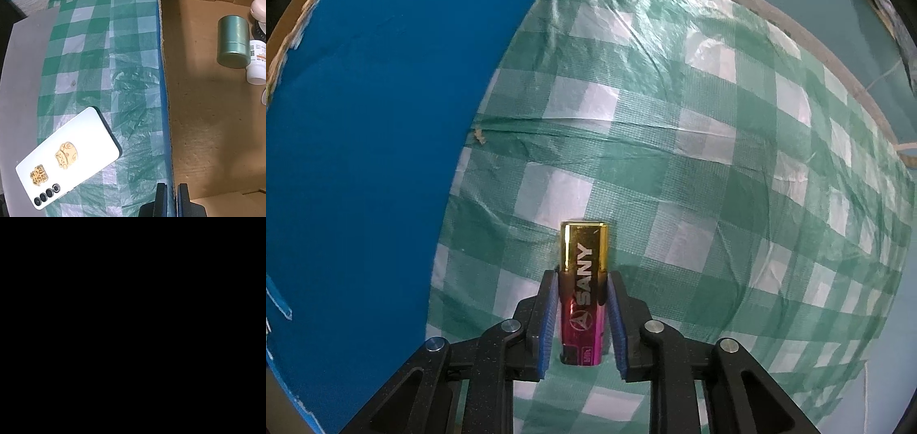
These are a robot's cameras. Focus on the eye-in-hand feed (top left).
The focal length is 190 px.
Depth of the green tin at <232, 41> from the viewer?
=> Close to 18.7 centimeters.
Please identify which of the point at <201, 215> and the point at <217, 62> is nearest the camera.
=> Looks like the point at <201, 215>.
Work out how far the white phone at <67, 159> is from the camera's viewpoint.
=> That's 22.5 centimeters.
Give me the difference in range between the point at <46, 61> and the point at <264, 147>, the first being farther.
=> 6.5 centimeters farther.
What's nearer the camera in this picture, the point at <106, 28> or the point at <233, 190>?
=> the point at <233, 190>
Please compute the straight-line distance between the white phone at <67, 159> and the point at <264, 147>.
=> About 26.3 centimeters apart.
